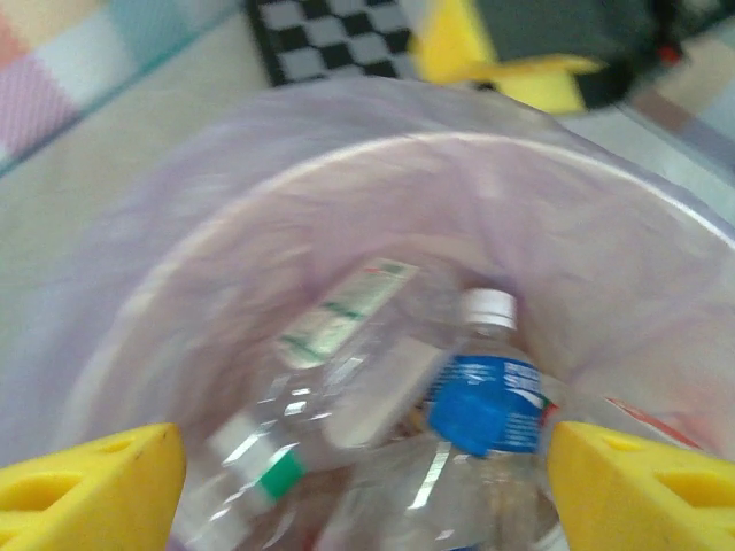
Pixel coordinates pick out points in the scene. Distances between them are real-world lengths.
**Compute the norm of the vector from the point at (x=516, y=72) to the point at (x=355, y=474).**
~17.9 centimeters

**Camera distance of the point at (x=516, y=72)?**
~16.1 centimeters

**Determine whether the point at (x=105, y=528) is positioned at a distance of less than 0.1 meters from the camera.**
yes

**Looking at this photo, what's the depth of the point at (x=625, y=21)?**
~13.3 centimeters

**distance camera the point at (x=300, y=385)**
~19.3 centimeters

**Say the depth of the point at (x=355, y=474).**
~20.4 centimeters

